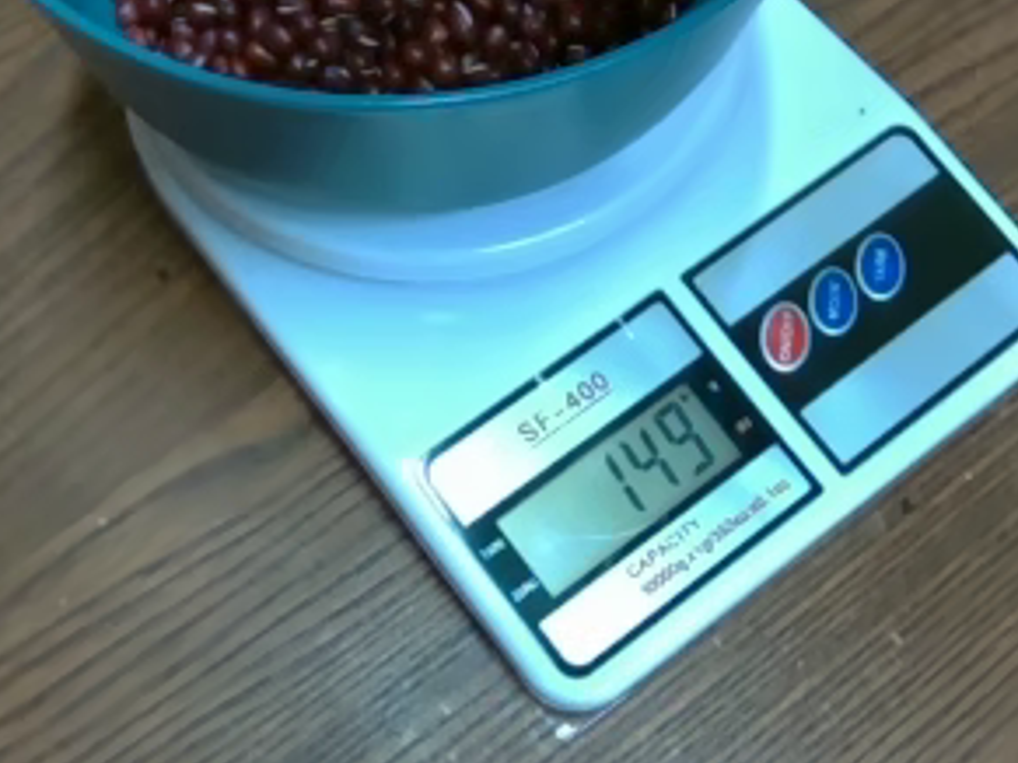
(1) Should the camera swing left or right to bring the display toward the centre of the view?
A. right
B. left
Solution: A
(2) Poking the display so it moves away from the image's vertical centre line: right or left side?
A. left
B. right
Solution: A
